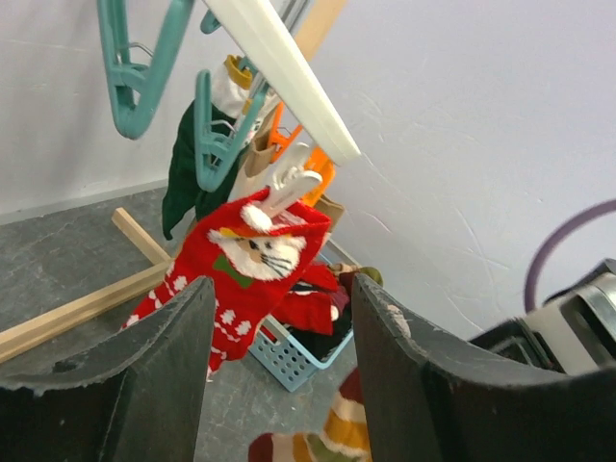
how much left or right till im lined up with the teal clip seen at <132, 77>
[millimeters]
left 57 millimeters
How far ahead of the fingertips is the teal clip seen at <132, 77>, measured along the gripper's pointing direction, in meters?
~0.067 meters
